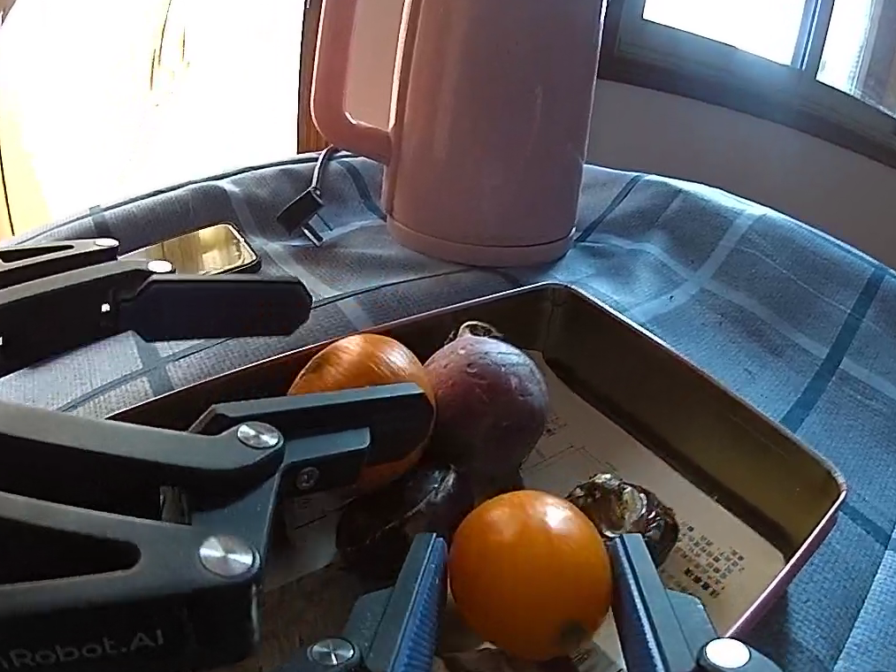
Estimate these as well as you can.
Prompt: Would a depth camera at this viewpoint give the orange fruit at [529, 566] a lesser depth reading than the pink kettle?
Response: yes

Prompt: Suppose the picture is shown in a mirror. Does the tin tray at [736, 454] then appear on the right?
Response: no

